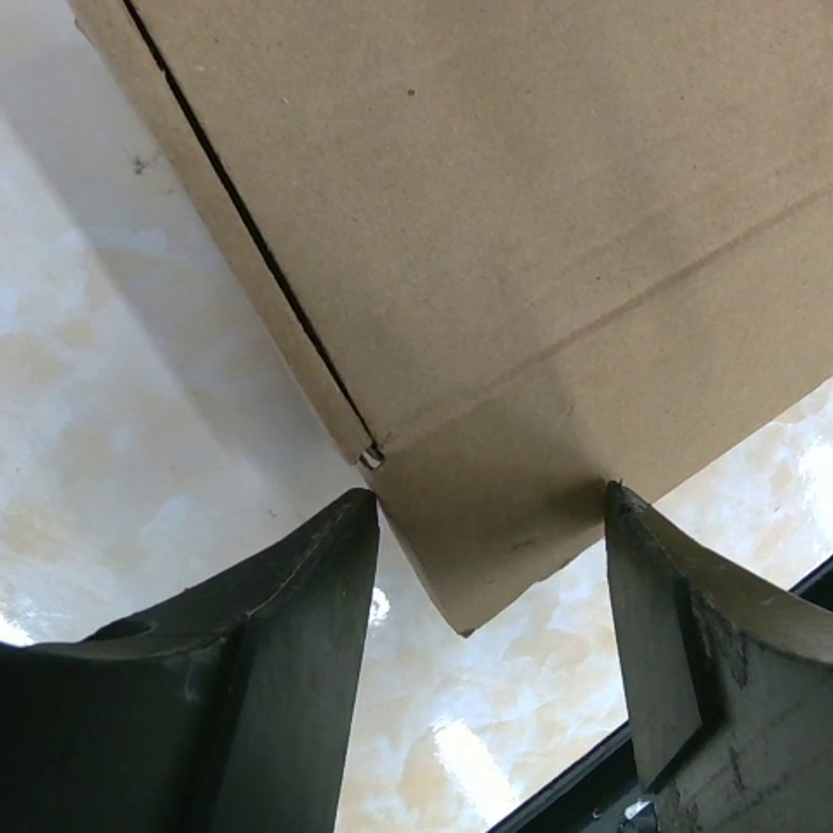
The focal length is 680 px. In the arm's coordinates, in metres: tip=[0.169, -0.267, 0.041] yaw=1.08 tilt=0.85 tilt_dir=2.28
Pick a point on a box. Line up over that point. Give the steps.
Box: pixel (550, 243)
Spot straight below the gripper: (488, 504)
Error right in the picture ≈ 0.004 m
Error up in the picture ≈ 0.053 m
Picture right, in the arm's axes = (cos(yaw), sin(yaw)) = (cos(1.08), sin(1.08)) = (0.471, 0.882)
Picture up, in the arm's axes = (-sin(yaw), cos(yaw)) = (-0.882, 0.471)
Move = error right × picture right + error up × picture up = 0.004 × (0.471, 0.882) + 0.053 × (-0.882, 0.471) = (-0.045, 0.028) m
Target = tip + move = (0.169, -0.267) + (-0.045, 0.028) = (0.124, -0.239) m
Length of the move = √((-0.045)² + 0.028²) = 0.053 m
Lined up before moving (within 0.02 m)? 0.053 ≥ 0.02, so no
